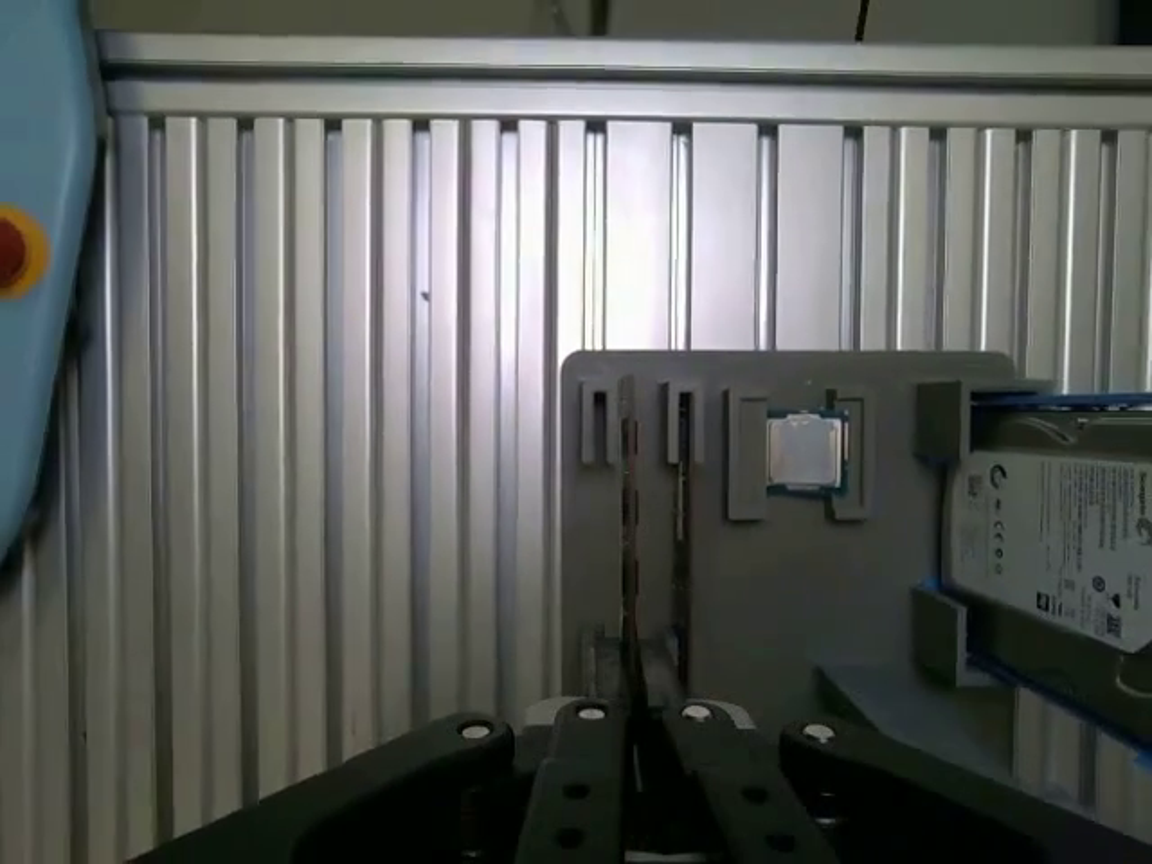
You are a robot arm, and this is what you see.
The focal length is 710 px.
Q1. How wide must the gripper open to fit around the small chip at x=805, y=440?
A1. 3.3 cm

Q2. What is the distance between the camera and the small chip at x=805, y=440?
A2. 31.0 cm

